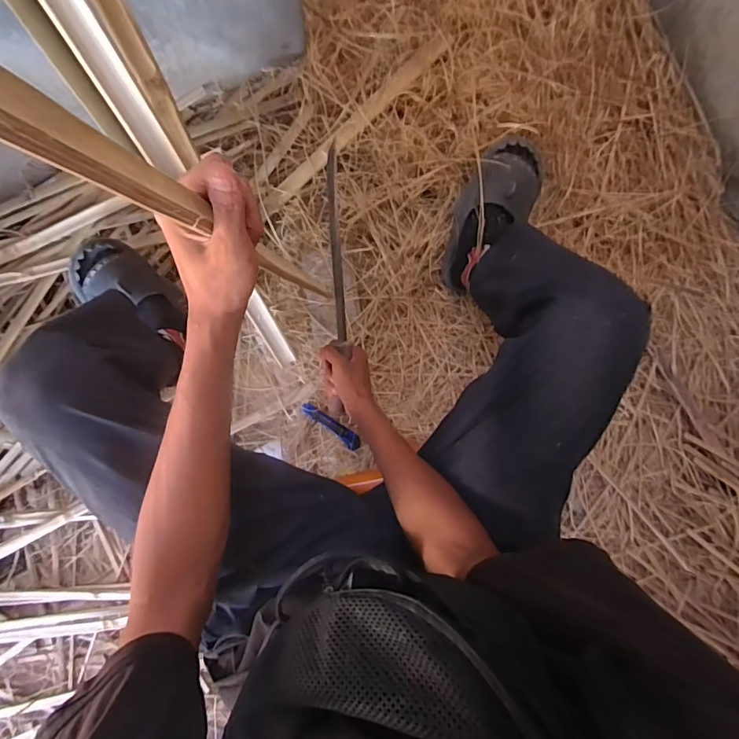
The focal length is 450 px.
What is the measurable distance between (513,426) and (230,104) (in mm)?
837

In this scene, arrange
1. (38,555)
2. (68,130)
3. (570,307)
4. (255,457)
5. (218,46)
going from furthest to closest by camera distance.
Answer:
(38,555)
(218,46)
(255,457)
(570,307)
(68,130)

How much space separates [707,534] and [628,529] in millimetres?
168

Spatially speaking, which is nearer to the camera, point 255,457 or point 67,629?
point 255,457

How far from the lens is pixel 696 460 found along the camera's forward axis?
941 millimetres

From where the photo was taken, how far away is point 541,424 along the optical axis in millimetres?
451

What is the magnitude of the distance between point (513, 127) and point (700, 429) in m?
0.72

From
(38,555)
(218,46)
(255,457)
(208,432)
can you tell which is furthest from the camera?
(38,555)

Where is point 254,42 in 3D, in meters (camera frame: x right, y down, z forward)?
(-0.209, -0.593, 0.815)

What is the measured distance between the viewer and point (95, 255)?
0.81m

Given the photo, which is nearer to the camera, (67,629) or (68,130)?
(68,130)

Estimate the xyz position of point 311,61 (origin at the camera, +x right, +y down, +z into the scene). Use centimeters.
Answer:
(-11.2, -59.6, 87.2)

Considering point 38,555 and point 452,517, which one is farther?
point 38,555

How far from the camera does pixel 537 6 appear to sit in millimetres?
875

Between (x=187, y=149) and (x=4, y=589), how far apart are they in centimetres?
89.5

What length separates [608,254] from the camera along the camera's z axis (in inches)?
35.91

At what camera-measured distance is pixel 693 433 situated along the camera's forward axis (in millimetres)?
943

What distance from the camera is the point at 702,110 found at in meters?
0.93

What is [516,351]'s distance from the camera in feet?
1.56

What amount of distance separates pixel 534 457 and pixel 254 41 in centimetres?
85.8

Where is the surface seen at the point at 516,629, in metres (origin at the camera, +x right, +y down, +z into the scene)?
(0.101, 0.179, 0.309)

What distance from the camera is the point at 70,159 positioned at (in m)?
0.18

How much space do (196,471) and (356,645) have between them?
188mm
